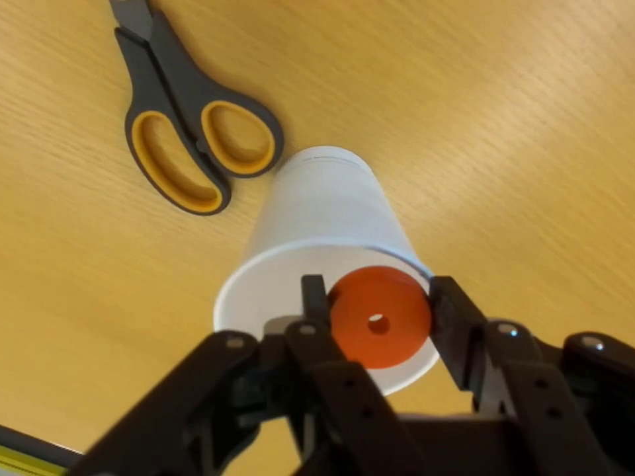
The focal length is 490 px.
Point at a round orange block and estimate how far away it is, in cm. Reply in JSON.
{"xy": [395, 315], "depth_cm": 15.9}
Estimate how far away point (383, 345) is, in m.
0.162
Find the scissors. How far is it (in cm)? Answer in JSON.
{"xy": [190, 90], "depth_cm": 23.1}
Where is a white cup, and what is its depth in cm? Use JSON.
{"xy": [329, 205], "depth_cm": 18.0}
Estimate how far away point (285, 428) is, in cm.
38.9
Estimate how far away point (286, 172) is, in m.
0.244
